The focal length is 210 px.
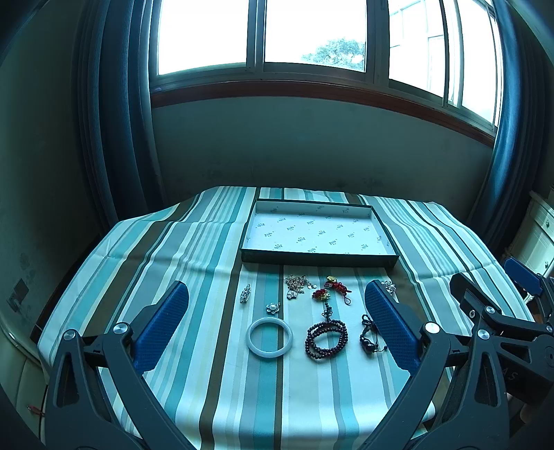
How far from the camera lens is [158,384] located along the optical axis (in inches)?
7.81

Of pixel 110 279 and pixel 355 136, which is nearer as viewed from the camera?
pixel 110 279

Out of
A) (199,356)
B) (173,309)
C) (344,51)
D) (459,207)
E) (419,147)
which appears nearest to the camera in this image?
(173,309)

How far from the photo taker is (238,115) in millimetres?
808

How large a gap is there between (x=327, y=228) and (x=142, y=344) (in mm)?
501

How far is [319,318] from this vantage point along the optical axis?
0.32 metres

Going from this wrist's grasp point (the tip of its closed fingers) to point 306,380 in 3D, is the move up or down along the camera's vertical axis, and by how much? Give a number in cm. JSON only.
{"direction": "down", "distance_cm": 17.7}

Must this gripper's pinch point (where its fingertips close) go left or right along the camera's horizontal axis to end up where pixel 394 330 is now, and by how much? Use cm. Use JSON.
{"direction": "right", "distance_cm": 5.3}

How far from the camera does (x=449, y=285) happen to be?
0.34 metres

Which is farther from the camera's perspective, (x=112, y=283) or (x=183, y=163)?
(x=183, y=163)

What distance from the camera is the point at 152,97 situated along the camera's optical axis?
729mm

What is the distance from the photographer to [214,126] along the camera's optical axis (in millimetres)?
834

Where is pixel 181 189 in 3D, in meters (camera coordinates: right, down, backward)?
(-0.488, -0.176, -1.004)

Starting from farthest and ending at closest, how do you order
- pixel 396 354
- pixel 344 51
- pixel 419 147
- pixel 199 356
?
pixel 419 147 → pixel 344 51 → pixel 199 356 → pixel 396 354

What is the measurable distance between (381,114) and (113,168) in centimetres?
116.7

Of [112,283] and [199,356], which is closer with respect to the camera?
[199,356]

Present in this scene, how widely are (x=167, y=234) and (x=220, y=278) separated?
21.3cm

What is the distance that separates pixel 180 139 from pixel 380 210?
34.81 inches

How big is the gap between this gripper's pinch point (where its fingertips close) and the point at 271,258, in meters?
0.28

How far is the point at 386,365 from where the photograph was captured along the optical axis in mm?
235

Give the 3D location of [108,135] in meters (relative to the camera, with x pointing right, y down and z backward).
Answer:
(-0.658, -0.344, -0.581)

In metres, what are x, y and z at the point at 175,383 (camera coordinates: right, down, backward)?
(-0.140, 0.219, -0.206)

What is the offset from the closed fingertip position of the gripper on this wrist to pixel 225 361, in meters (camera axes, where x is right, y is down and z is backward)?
(-0.072, 0.158, -0.119)

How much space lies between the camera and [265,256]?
40.8 centimetres

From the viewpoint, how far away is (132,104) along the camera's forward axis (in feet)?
2.05

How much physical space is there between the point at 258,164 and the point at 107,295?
2.591 feet

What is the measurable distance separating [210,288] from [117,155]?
2.314 ft
